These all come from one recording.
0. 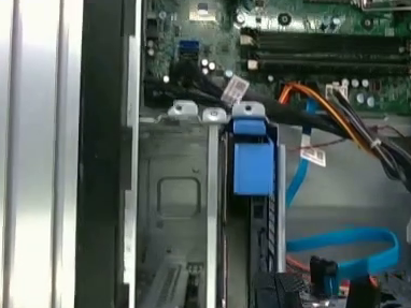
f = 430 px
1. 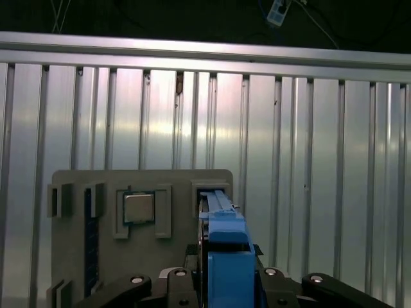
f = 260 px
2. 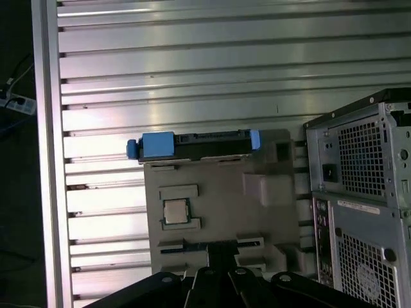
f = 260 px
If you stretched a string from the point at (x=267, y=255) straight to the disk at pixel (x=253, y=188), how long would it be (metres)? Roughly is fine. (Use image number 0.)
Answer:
roughly 0.04m
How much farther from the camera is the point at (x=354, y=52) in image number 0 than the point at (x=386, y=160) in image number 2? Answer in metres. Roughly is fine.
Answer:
0.13m
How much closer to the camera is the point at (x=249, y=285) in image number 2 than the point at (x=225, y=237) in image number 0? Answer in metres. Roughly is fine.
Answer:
0.12m
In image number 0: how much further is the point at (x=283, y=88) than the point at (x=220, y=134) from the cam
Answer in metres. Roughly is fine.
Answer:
roughly 0.12m
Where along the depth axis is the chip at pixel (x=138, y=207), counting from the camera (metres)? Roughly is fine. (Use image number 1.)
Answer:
roughly 0.28m
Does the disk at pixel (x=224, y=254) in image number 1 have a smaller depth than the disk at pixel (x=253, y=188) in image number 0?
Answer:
yes
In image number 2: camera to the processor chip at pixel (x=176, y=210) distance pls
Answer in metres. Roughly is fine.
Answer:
roughly 0.36m
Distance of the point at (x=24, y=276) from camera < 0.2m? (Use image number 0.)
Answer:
no
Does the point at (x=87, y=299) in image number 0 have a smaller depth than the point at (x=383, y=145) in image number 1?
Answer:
yes
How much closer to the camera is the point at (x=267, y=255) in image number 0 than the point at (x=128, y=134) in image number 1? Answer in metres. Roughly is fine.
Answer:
0.07m
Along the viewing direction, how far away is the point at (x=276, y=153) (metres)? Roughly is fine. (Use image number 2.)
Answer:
roughly 0.34m
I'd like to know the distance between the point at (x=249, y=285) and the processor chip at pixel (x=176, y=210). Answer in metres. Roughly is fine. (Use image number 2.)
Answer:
roughly 0.26m
